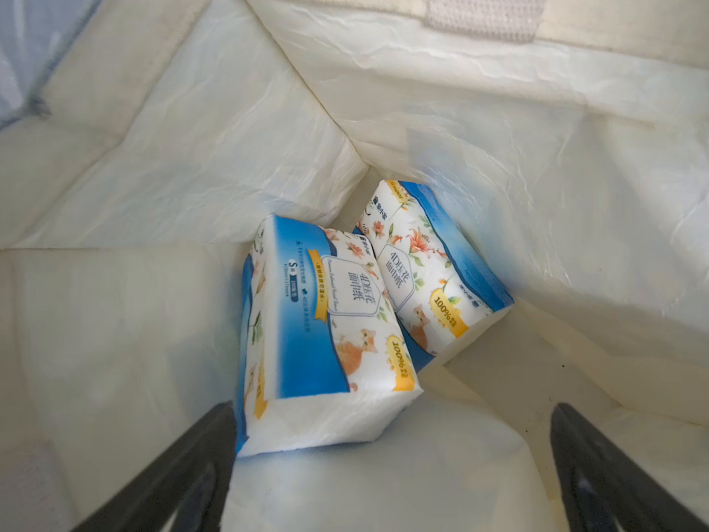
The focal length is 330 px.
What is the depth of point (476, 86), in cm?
14.1
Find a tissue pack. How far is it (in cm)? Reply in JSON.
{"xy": [327, 379], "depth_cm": 17.9}
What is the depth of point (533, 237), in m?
0.223
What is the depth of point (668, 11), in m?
0.103
